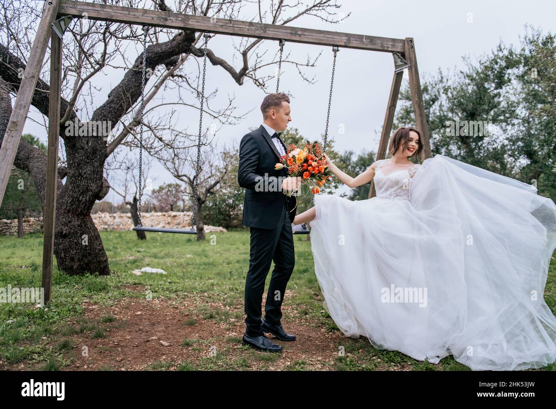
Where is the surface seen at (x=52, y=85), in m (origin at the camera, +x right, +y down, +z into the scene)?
(-2.68, -1.42, 4.95)

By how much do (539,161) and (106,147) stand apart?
36.2 ft

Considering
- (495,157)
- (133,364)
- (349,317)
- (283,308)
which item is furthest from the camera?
(495,157)

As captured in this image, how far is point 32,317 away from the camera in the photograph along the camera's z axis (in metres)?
4.88

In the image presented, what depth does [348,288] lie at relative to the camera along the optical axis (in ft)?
13.5

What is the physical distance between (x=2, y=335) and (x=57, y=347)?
700 millimetres

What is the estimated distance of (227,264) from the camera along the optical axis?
9070 mm

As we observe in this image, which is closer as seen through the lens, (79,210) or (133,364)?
(133,364)

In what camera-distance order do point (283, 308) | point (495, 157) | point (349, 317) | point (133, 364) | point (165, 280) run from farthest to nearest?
1. point (495, 157)
2. point (165, 280)
3. point (283, 308)
4. point (349, 317)
5. point (133, 364)

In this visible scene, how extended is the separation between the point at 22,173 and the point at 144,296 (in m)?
10.9

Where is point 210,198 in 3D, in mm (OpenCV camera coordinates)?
(-3245, -309, 20078)

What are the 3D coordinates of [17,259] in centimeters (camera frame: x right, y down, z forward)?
(-534, 112, 855)

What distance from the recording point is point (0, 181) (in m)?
3.97

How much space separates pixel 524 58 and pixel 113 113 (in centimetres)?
1195

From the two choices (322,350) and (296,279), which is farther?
(296,279)

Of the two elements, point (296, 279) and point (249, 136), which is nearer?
point (249, 136)

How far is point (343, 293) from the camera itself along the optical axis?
4.24 meters

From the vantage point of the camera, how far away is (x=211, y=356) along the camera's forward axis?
3.93m

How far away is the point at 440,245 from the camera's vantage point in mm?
4004

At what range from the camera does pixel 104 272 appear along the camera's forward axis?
272 inches

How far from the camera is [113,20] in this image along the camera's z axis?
4684 millimetres

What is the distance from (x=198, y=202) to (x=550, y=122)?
11.0 m

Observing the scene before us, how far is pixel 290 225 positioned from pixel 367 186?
15.2 m
